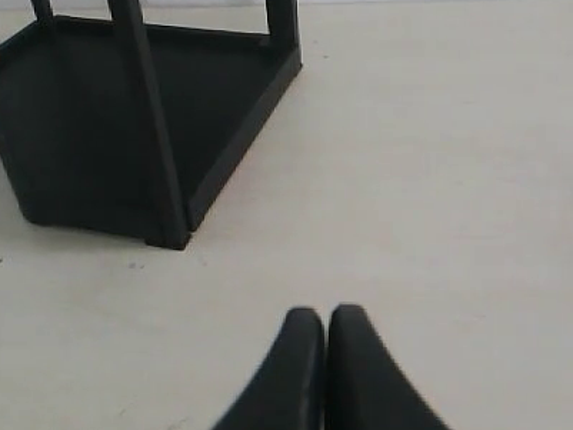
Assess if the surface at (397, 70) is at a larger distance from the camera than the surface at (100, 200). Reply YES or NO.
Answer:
YES
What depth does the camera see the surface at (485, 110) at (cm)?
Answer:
49.1 centimeters.
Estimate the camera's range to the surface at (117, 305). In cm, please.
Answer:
Depth: 37.5 centimeters.
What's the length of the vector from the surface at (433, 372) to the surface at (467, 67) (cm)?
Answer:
About 29.9 centimeters apart.
